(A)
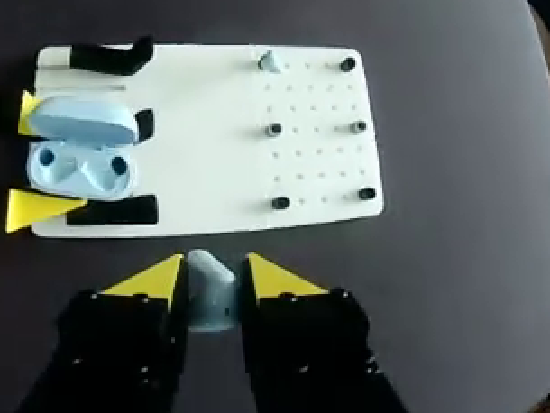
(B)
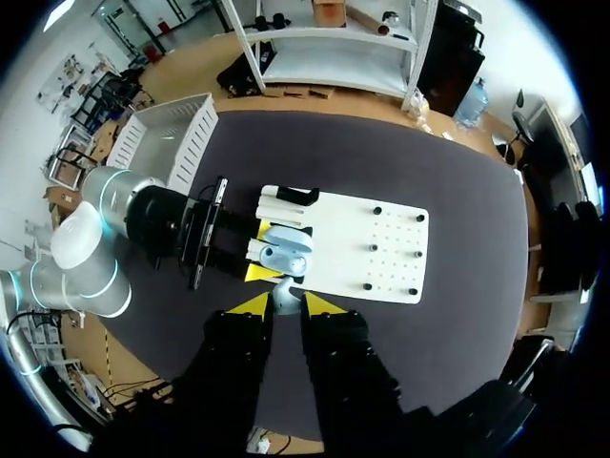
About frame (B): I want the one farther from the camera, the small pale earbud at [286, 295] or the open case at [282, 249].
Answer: The open case
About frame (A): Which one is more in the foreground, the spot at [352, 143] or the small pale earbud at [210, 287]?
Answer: The small pale earbud at [210, 287]
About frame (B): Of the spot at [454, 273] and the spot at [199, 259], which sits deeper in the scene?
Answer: The spot at [454, 273]
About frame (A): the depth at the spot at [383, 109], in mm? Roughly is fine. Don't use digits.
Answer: Three hundred fifty-four millimetres
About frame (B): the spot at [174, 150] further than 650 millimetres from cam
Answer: No
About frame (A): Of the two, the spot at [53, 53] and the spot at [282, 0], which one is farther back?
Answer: The spot at [282, 0]
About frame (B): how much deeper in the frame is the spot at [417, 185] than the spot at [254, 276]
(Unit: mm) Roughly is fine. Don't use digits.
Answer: One hundred sixteen millimetres
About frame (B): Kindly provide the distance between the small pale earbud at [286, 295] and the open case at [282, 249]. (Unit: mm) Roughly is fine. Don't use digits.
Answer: Eighty-eight millimetres
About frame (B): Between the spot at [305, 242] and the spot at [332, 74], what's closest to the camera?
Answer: The spot at [305, 242]
